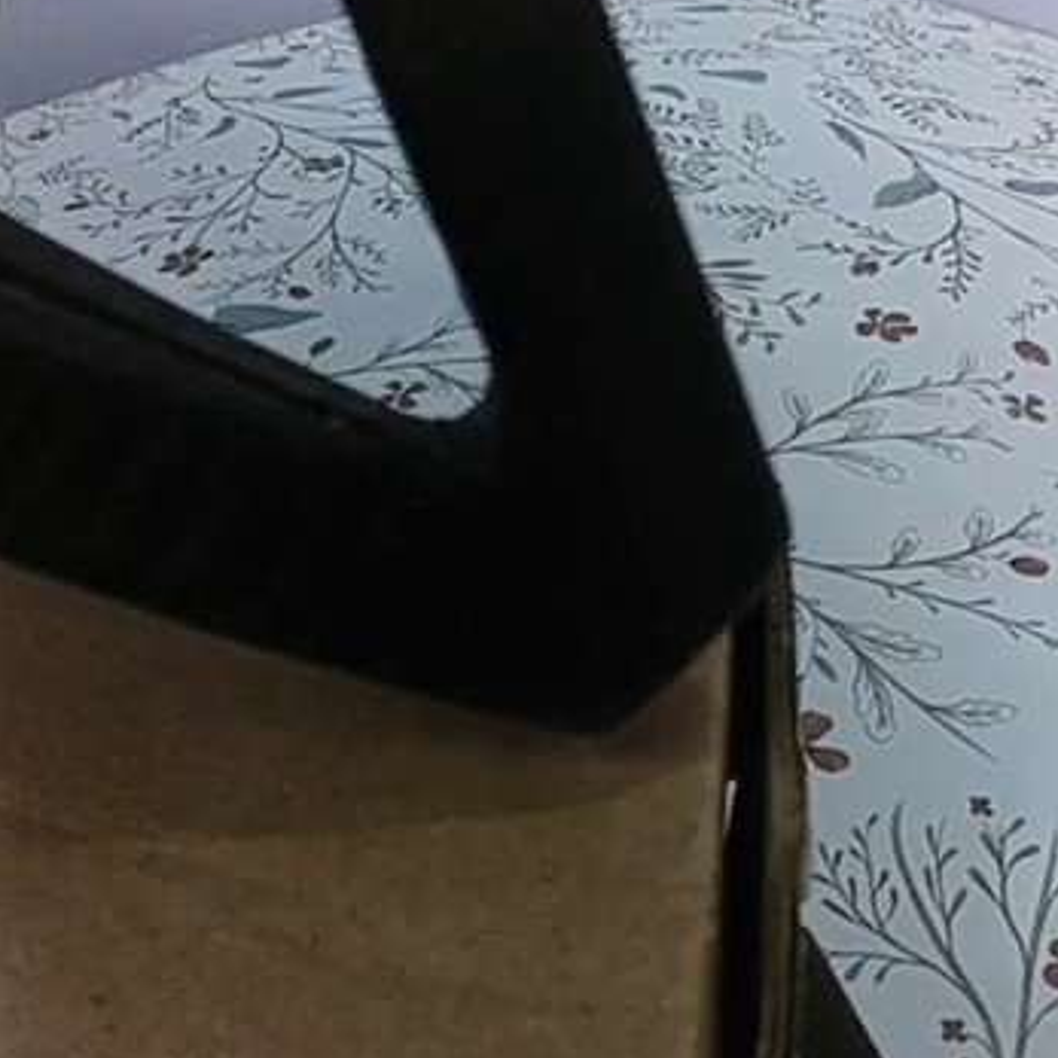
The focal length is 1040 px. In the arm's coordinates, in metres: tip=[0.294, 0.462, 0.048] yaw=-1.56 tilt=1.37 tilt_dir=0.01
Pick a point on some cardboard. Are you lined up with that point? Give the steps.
Cardboard: pixel (80, 882)
Going straight down, the gripper lands at: (690, 968)
Error right in the image ≈ -0.038 m
Error up in the image ≈ -0.018 m (measured in the arm's xy plane; from this camera angle, the point appears above the landing spot)
Image right, in the arm's axes = (cos(yaw), sin(yaw)) = (cos(-1.56), sin(-1.56)) = (0.011, -1.000)
Image up, in the arm's axes = (-sin(yaw), cos(yaw)) = (1.000, 0.011)
Move = error right * image right + error up * image up = -0.038 * (0.011, -1.000) + (-0.018) * (1.000, 0.011) = (-0.018, 0.038) m
Target = tip + move = (0.294, 0.462) + (-0.018, 0.038) = (0.276, 0.500) m
Distance to move = sqrt((-0.018)^2 + 0.038^2) = 0.042 m
Lined up (within 0.02 m)? 0.042 >= 0.02, so no
